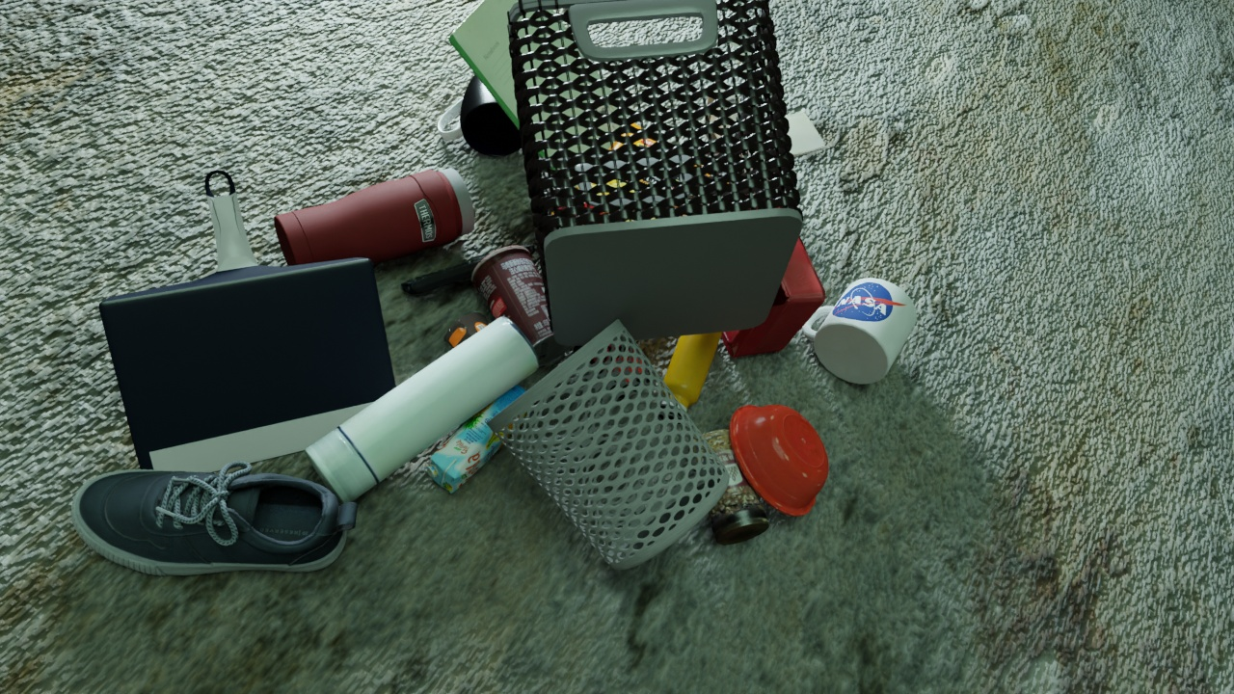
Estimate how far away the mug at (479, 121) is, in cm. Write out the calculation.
Endpoints: (466, 88), (520, 148)
Actual size ≈ 10.2 cm
Size in the image = sqrt((520 - 466)^2 + (148 - 88)^2) = 81 px
Focal length ≈ 880 px
Depth = focal length * actual size / size in the image = 880 * 10.2 / 81 = 110.8 cm
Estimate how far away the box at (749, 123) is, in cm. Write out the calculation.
Endpoints: (721, 38), (746, 210)
Actual size ≈ 22.0 cm
Size in the image = sqrt((746 - 721)^2 + (210 - 38)^2) = 174 px
Depth = focal length * actual size / size in the image = 880 * 22.0 / 174 = 111.3 cm
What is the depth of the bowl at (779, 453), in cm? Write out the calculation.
Endpoints: (781, 405), (781, 512)
Actual size ≈ 11.2 cm
Size in the image = 512 - 405 = 107 px
Depth = focal length * actual size / size in the image = 880 * 11.2 / 107 = 92.1 cm
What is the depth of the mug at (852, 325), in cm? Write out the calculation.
Endpoints: (898, 286), (827, 370)
Actual size ≈ 13.1 cm
Size in the image = sqrt((898 - 827)^2 + (370 - 286)^2) = 110 px
Depth = focal length * actual size / size in the image = 880 * 13.1 / 110 = 104.8 cm
